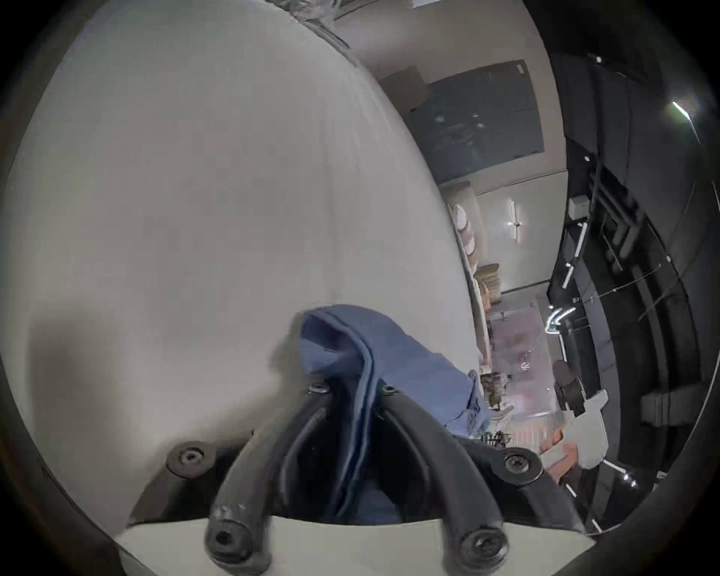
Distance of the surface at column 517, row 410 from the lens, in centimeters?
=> About 481 centimeters.
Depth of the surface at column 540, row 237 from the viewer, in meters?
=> About 3.33 meters.
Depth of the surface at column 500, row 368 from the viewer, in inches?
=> About 234 inches.
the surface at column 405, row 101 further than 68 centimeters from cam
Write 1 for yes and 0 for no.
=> 1
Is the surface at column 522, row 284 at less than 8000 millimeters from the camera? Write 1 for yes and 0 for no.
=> 1
